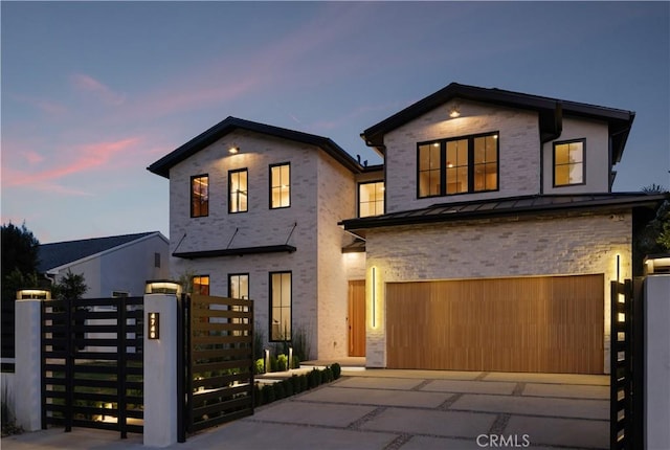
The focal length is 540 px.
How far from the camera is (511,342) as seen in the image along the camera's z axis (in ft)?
41.3

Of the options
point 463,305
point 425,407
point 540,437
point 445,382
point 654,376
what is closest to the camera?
point 654,376

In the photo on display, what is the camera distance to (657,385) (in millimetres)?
4809

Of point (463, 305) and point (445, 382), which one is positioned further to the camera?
point (463, 305)

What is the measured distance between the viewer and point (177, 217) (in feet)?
60.3

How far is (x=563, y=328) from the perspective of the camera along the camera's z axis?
39.8ft

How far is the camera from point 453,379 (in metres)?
11.5

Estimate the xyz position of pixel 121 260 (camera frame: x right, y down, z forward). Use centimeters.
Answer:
(-840, 138, 2142)

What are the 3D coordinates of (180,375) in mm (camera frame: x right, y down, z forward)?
(-1869, 1818, 6574)

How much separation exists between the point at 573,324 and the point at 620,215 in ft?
8.58

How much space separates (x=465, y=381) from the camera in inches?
438

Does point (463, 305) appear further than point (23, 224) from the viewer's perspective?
No

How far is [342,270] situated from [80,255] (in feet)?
33.8

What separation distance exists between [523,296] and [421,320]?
2.51 meters

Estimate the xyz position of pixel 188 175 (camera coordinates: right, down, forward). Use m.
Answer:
(-4.95, -1.69, 18.41)

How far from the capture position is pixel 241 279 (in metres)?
17.1

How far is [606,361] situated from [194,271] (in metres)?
12.0

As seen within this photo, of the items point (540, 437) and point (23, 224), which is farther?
point (23, 224)

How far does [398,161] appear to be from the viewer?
1588cm

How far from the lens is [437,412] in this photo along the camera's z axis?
26.2ft

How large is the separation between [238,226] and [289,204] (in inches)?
75.7

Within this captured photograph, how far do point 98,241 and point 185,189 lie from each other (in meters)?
7.94

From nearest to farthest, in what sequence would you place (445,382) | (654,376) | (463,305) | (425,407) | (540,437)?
(654,376)
(540,437)
(425,407)
(445,382)
(463,305)
